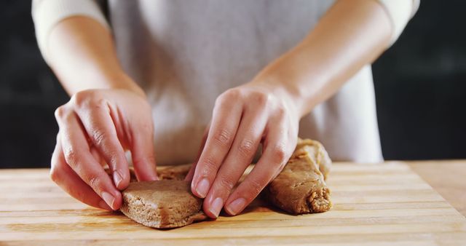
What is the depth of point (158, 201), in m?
0.617
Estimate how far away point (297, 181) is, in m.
0.639
